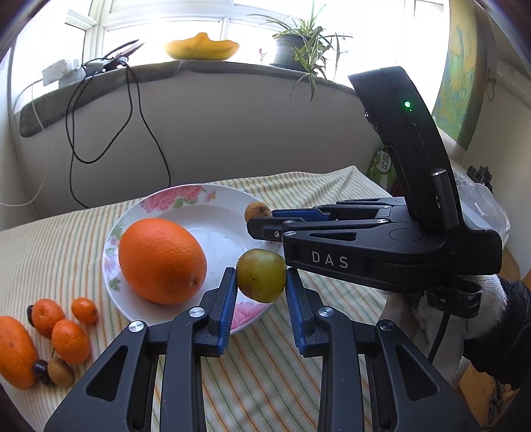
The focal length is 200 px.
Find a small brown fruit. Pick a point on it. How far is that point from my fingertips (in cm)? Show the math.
Where the fingertips would meet: at (261, 274), depth ≈ 13.1 cm
Small brown fruit: at (257, 209), depth ≈ 17.9 cm
Ahead = object depth - fingertip depth = 17.9 - 13.1 = 4.8 cm
Right of the fingertips ≈ -0.3 cm
Down from the fingertips ≈ -4.5 cm
Total distance = √(ahead² + right² + down²) = √(4.8² + (-0.3)² + (-4.5)²) = 6.6 cm
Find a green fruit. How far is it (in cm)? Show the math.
Location: (261, 270)
Edge pixels: (261, 249), (261, 302)
Apparent size = 302 - 249 = 53 px
Actual size ≈ 3.2 cm
Distance from the camera = focal length · actual size / apparent size = 200 · 3.2 / 53 = 12.1 cm
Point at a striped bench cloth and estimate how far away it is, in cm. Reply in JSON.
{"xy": [261, 387], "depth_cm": 11.2}
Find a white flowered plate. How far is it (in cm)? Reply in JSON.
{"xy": [211, 212], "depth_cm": 22.9}
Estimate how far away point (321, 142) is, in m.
0.577
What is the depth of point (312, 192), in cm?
30.8
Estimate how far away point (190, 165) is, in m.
0.461
